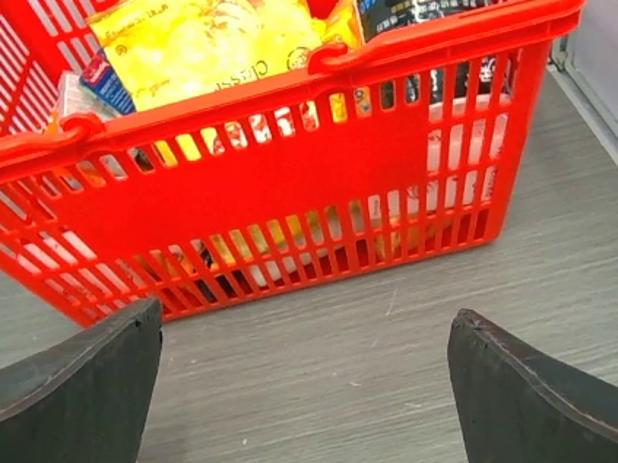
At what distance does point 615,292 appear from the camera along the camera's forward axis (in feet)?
1.458

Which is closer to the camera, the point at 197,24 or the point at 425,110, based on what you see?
the point at 425,110

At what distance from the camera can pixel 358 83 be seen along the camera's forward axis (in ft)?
1.048

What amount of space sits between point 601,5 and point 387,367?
454mm

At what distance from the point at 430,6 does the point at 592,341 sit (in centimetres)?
26.9

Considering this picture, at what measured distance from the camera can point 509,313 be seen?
452mm

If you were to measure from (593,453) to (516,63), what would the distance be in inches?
12.25

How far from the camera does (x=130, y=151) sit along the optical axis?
1.147ft

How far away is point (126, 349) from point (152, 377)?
0.024 meters

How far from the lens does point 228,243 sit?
1.418ft

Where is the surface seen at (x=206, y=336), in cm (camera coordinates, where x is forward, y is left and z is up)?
(49.9, 9.0, -9.2)

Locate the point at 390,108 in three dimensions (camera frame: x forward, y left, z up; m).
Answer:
(0.352, -0.050, 0.075)

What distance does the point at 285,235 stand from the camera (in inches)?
17.16

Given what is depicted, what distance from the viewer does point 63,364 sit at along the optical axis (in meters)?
0.100

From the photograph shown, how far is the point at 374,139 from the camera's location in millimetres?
368

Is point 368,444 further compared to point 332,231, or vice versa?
point 332,231

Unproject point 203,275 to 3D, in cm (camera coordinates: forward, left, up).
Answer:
(46.1, 8.5, -3.5)

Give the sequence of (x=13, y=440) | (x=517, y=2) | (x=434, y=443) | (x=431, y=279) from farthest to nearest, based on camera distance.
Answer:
(x=431, y=279) → (x=434, y=443) → (x=517, y=2) → (x=13, y=440)

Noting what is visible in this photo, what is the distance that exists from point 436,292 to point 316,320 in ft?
0.340

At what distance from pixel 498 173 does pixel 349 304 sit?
0.164 meters

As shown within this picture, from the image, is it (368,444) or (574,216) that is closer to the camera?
(368,444)

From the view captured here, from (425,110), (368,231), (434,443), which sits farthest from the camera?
(368,231)

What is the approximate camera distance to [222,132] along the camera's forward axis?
343 millimetres
